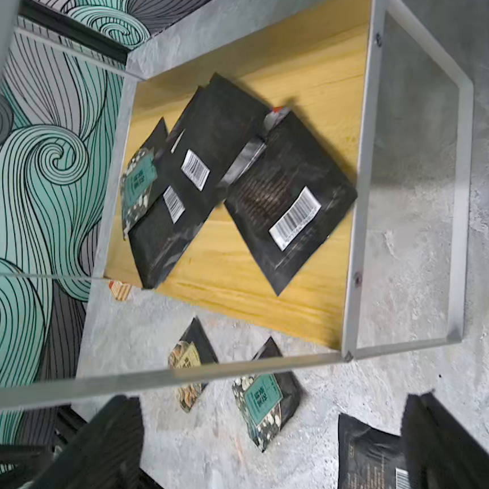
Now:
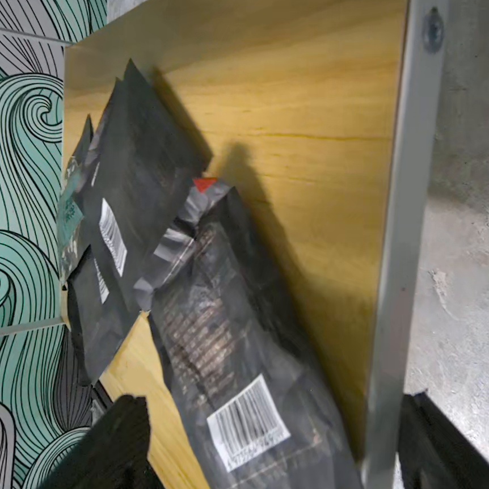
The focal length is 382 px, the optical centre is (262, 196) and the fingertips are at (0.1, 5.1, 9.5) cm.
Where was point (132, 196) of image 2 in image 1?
[217, 138]
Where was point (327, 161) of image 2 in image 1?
[339, 90]
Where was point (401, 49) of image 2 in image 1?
[367, 43]
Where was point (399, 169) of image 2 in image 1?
[365, 84]
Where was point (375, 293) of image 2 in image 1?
[356, 131]
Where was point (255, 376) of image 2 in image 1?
[302, 190]
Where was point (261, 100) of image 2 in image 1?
[301, 76]
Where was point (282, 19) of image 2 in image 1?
[313, 41]
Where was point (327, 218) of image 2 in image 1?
[337, 112]
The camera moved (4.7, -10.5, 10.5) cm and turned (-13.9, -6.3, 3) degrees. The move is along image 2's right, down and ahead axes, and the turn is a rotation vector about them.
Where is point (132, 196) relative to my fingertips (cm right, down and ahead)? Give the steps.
Match in image 1: (217, 138)
Lens distortion: small
Corrected for the turn = (217, 138) rotated by (13.9, 6.3, -3) degrees = (252, 40)
Shift in y = 40 − 196 = -156 px
Pixels from centre = 40 − 196 = -156 px
Depth = (focal length × move down − pixels from centre × move ahead) / shift = (382 × (-10.5) − (-156) × 10.5) / (-156) = (-4011 − (-1638)) / (-156) = -2373 / (-156) = 15.2 cm
Right of the camera = (x − centre x) × depth / focal length = (132 − 262) × 15.2 / 382 = -5.2 cm
Down from the camera = (y − centre y) × depth / focal length = (196 − 196) × 15.2 / 382 = 0.0 cm
Offset = (right, down, depth) − fingertips = (-5.2, 0.0, 15.2) − (0.1, 5.1, 9.5) = (-5.3, -5.1, 5.7) cm
Between the fingers? no
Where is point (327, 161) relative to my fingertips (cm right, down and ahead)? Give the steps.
Match in image 1: (339, 90)
Lens distortion: small
Corrected for the turn = (339, 90) rotated by (13.9, 6.3, -3) degrees = (386, -30)
Shift in y = -30 − 161 = -191 px
Pixels from centre = -30 − 196 = -226 px
Depth = (focal length × move down − pixels from centre × move ahead) / shift = (382 × (-10.5) − (-226) × 10.5) / (-191) = (-4011 − (-2373)) / (-191) = -1638 / (-191) = 8.6 cm
Right of the camera = (x − centre x) × depth / focal length = (327 − 262) × 8.6 / 382 = 1.5 cm
Down from the camera = (y − centre y) × depth / focal length = (161 − 196) × 8.6 / 382 = -0.8 cm
Offset = (right, down, depth) − fingertips = (1.5, -0.8, 8.6) − (0.1, 5.1, 9.5) = (1.4, -5.9, -0.9) cm
Between the fingers? no
